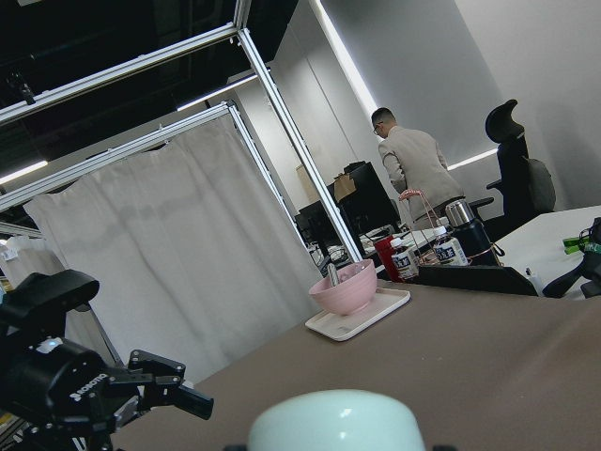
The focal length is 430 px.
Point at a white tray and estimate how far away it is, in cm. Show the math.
Location: (334, 326)
Edges: (318, 332), (409, 294)
Apparent size = sqrt((409 - 318)^2 + (332 - 294)^2) = 99 px
Physical size: about 25.9 cm
Depth = focal length * physical size / apparent size = 430 * 25.9 / 99 = 112.5 cm
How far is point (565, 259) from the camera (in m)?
1.088
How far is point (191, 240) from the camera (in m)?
1.888
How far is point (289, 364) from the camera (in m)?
1.025
